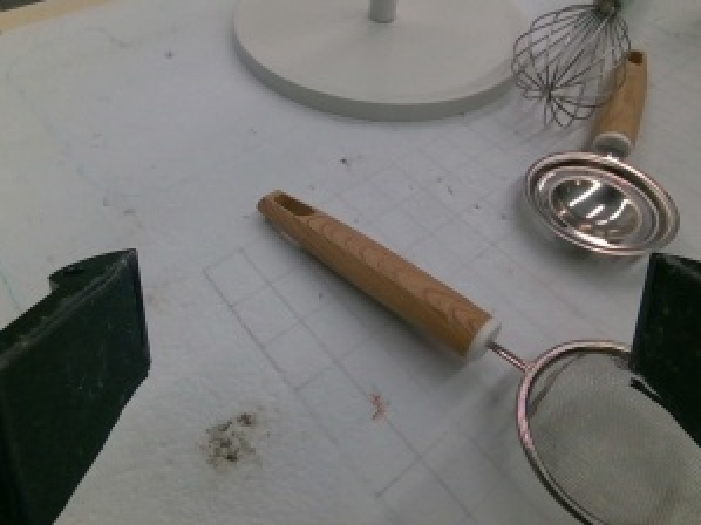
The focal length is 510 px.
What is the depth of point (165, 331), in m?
0.21
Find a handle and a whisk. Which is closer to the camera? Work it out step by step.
Handle: at (388, 277), depth: about 20.5 cm
Whisk: at (573, 48), depth: about 36.7 cm
Comparison: 20.5 < 36.7
Closer to the camera: handle
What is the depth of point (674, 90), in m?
0.34
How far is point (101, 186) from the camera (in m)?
0.26
